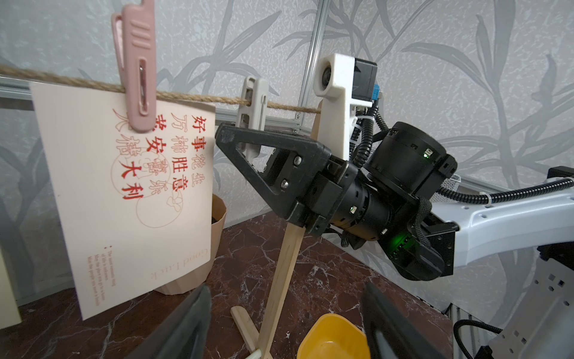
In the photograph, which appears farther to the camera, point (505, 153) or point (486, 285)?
point (486, 285)

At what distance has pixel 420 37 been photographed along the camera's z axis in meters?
0.625

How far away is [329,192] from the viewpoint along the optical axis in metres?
0.157

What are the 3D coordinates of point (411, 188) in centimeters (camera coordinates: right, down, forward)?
(12.6, 1.0, 20.2)

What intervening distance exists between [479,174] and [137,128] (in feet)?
2.600

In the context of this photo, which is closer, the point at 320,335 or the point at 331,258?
the point at 320,335

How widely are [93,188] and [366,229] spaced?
0.227m

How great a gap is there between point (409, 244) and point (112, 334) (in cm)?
53.2

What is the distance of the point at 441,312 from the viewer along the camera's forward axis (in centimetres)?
66.9

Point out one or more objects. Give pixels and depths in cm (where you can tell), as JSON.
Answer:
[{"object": "thin tan twine string", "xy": [199, 100]}, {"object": "pink plastic clothespin", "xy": [136, 68], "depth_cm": 11.4}]

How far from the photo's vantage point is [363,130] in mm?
199

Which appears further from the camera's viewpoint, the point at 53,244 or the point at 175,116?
the point at 53,244

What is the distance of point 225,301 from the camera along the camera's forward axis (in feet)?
1.606

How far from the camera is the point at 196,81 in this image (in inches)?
21.38

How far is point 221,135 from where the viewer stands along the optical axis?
149 millimetres

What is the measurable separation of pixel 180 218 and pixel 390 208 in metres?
0.213

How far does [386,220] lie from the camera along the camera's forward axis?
0.221 m

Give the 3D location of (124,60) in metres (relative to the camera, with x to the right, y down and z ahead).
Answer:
(-0.090, -0.061, 0.111)
